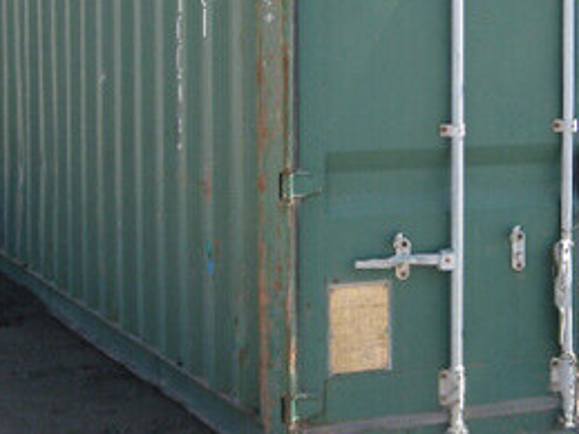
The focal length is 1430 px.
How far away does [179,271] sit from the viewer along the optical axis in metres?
6.21

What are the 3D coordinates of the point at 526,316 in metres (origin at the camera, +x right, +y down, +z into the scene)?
(0.91, 0.38, 5.52)

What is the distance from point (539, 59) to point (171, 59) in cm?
165

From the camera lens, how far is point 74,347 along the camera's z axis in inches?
296

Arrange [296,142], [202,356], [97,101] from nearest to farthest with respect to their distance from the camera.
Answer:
[296,142], [202,356], [97,101]

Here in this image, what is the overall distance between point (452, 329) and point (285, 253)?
74 centimetres

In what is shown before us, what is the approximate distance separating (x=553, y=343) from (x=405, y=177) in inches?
36.2

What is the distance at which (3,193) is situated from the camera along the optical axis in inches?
357

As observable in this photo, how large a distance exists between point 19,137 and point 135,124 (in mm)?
2187

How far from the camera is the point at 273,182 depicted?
5119 mm

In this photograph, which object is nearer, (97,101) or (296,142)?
(296,142)

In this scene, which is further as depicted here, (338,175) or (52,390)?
(52,390)

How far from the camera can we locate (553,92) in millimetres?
5476

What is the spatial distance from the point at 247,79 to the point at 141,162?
1.34 meters

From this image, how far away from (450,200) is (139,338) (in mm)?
2019

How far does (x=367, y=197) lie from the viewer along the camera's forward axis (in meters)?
5.24

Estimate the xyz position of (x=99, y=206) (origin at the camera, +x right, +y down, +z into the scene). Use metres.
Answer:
(-0.96, -0.05, 7.26)

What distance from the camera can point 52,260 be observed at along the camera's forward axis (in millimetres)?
8093

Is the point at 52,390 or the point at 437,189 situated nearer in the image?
the point at 437,189

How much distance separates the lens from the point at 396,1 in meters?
5.20

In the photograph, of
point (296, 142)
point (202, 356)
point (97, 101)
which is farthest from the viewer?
point (97, 101)

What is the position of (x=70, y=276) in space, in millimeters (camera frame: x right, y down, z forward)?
(-1182, 317, 7784)

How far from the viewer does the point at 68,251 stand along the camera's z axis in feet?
25.6
